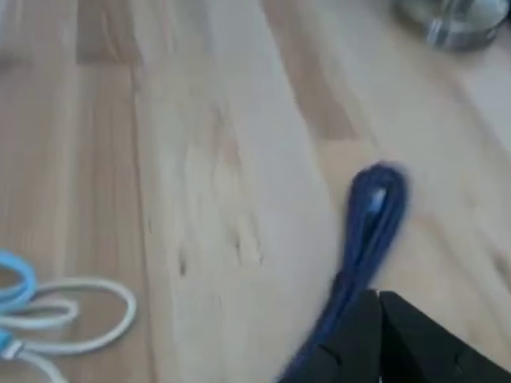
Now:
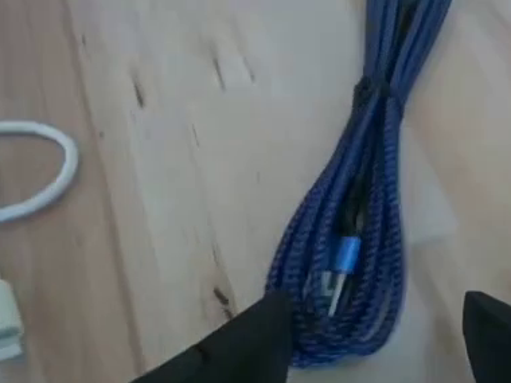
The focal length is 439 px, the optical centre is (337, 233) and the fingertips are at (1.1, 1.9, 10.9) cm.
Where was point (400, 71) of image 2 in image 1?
[363, 269]
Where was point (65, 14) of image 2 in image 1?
[139, 202]
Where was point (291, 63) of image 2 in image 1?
[288, 250]
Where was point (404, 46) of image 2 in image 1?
[367, 251]
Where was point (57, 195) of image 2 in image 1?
[118, 336]
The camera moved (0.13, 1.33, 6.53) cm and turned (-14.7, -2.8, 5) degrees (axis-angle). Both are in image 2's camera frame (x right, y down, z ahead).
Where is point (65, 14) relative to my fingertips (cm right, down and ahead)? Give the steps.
Match in image 1: (139, 202)
Lens distortion: small
Corrected for the turn = (139, 202) rotated by (14.7, 2.8, -5) degrees = (149, 104)
Disparity in y = 104 - 14 = 90 px
Pixels from centre = 104 - 233 = -129 px
Depth = (focal length · move down - pixels from centre · move ahead) / disparity = (439 · 1.33 - (-129) · 6.53) / 90 = (583.87 - (-842.37)) / 90 = 1426.24 / 90 = 15.8 cm
Right of the camera ≈ -9.9 cm
Down from the camera ≈ -8.0 cm
Offset = (right, down, depth) - fingertips = (-9.9, -8.0, 15.8) - (1.1, 1.9, 10.9) = (-11.0, -9.9, 4.9) cm
Between the fingers? no
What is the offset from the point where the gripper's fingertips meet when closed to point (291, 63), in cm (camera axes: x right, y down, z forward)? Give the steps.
Match in image 1: (288, 250)
Lens distortion: small
Corrected for the turn = (288, 250) rotated by (14.7, 2.8, -5) degrees = (306, 140)
Disparity in y = 140 - 63 = 77 px
Pixels from centre = 140 - 233 = -93 px
Depth = (focal length · move down - pixels from centre · move ahead) / disparity = (439 · 1.33 - (-93) · 6.53) / 77 = (583.87 - (-607.29)) / 77 = 1191.16 / 77 = 15.5 cm
Right of the camera = (x - centre x) · depth / focal length = (291 - 337) · 15.5 / 439 = -1.6 cm
Down from the camera = (y - centre y) · depth / focal length = (63 - 233) · 15.5 / 439 = -6.0 cm
Offset = (right, down, depth) - fingertips = (-1.6, -6.0, 15.5) - (1.1, 1.9, 10.9) = (-2.7, -7.9, 4.6) cm
Between the fingers? no
